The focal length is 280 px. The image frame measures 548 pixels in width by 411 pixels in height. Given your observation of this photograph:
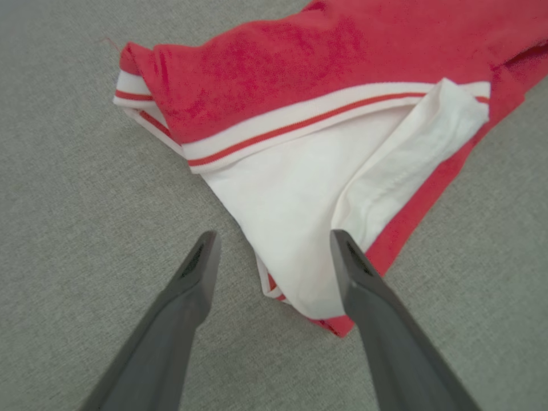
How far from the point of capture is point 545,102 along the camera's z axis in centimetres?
17.1

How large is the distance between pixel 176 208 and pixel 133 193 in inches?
1.10

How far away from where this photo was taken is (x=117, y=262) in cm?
15.2

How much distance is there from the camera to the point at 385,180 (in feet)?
0.436

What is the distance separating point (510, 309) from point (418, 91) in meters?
0.131

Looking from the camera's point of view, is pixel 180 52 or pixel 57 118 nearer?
pixel 180 52

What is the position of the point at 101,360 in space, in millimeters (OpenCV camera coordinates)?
(-88, 80, 139)

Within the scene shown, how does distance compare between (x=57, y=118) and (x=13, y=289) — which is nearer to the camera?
(x=13, y=289)

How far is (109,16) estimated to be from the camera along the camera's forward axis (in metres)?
0.212

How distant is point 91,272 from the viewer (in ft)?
0.497

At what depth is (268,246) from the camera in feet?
0.455

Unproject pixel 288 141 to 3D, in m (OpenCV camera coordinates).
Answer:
(0.008, -0.033, 0.148)

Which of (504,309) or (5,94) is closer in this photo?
(504,309)

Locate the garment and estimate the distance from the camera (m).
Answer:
[317,63], 0.143 m

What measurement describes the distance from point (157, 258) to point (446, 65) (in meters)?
0.183

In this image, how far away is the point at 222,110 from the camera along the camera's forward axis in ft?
0.464

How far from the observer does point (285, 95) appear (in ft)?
0.478

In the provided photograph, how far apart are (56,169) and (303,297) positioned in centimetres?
16.6
